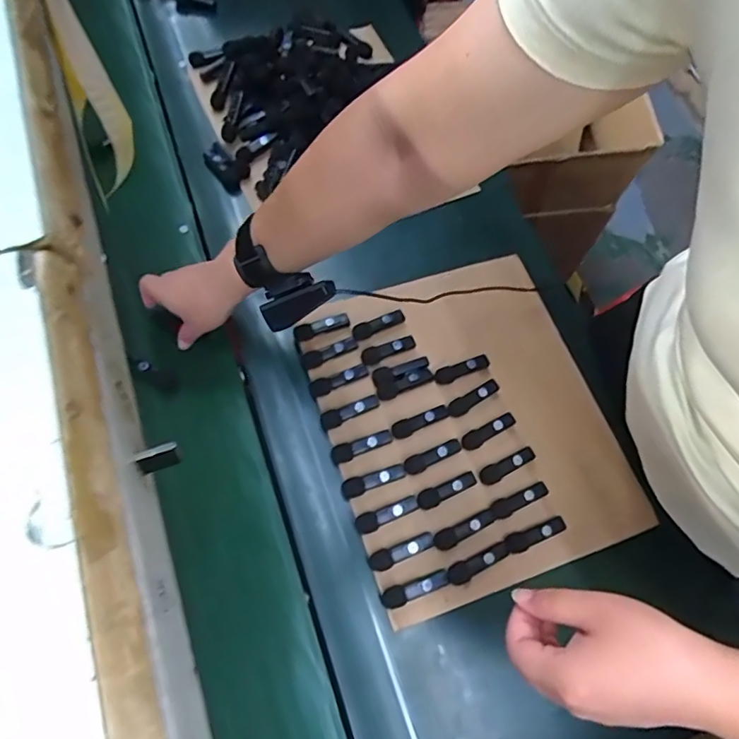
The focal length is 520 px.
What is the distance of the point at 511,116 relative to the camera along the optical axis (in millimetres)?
303

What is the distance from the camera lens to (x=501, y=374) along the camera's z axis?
59.1 cm

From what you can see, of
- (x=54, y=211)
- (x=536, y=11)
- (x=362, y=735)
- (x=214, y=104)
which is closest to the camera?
(x=54, y=211)

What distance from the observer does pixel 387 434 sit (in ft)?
1.817

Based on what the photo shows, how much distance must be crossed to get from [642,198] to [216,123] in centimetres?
119.3

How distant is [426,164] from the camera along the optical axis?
35.0 centimetres

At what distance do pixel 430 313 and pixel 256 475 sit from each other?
26.7 centimetres

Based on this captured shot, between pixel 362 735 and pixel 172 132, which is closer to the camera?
pixel 362 735

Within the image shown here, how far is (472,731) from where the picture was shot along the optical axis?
1.520ft

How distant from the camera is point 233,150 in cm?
69.9

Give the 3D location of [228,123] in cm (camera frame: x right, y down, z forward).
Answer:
(-18.5, -32.3, 68.8)

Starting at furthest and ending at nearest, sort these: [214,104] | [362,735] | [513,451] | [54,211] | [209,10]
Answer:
[209,10] → [214,104] → [513,451] → [362,735] → [54,211]

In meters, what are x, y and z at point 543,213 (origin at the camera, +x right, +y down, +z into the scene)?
(0.326, -0.293, 0.981)

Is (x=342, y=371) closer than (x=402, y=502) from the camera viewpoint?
No

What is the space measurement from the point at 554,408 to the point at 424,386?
5.68 inches

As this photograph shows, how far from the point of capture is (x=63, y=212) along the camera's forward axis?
124 millimetres

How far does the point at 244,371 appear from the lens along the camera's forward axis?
1.974ft

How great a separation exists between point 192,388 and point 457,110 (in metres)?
0.404

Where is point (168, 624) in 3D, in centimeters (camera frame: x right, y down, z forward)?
(-4.6, 5.8, 11.9)

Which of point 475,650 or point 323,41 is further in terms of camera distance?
point 323,41

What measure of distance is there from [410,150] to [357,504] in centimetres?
33.3

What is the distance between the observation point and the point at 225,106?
71.5 cm

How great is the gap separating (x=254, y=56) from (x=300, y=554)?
620 millimetres
